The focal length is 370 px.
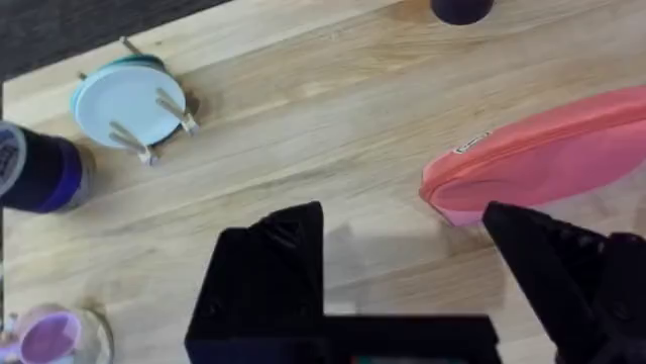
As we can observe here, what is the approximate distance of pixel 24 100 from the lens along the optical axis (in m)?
0.545

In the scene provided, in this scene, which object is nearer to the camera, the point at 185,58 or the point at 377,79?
the point at 377,79

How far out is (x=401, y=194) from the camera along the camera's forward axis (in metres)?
0.412

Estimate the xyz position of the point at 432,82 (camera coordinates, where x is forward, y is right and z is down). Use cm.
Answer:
(43.6, 13.3, -12.2)

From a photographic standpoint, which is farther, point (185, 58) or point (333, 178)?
point (185, 58)

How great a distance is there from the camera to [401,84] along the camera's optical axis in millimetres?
442

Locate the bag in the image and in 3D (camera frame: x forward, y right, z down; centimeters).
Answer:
(546, 161), at (32.5, 20.1, -2.2)

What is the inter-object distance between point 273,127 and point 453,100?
0.218 metres

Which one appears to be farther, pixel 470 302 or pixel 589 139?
pixel 470 302

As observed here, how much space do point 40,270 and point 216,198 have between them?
0.251 meters

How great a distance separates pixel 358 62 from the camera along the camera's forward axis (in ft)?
1.507

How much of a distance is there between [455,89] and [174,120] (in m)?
0.345

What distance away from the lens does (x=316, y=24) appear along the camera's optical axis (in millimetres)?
483

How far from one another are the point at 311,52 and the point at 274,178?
17.2 cm

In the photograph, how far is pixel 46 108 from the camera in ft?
1.750

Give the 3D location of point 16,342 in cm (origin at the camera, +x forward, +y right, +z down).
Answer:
(36.7, -30.3, 15.6)

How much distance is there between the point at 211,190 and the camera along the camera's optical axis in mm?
456

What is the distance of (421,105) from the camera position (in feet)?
1.416
